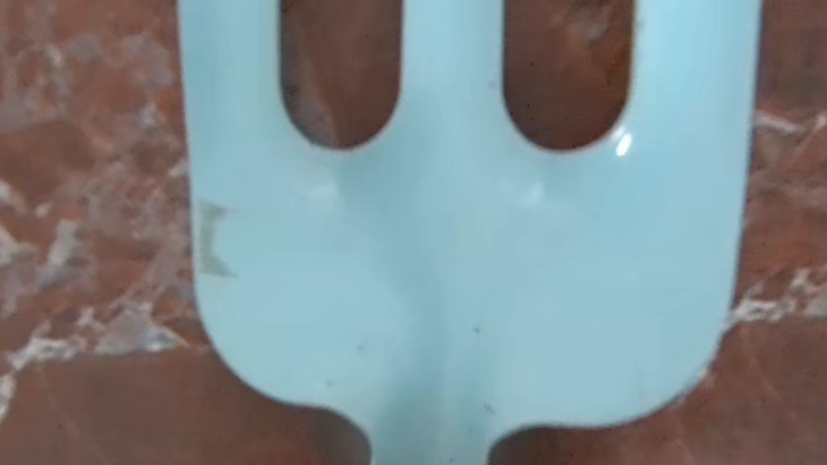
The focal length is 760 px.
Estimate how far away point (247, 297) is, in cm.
9.0
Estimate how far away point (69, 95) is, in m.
0.091
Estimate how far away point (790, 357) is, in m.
0.096
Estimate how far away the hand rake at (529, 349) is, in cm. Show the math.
Physical size: about 5.7 cm
Endpoints: (215, 349), (715, 349)
Size in the image = 715 - 215 = 500 px
Depth = focal length * physical size / size in the image = 760 * 5.7 / 500 = 8.7 cm
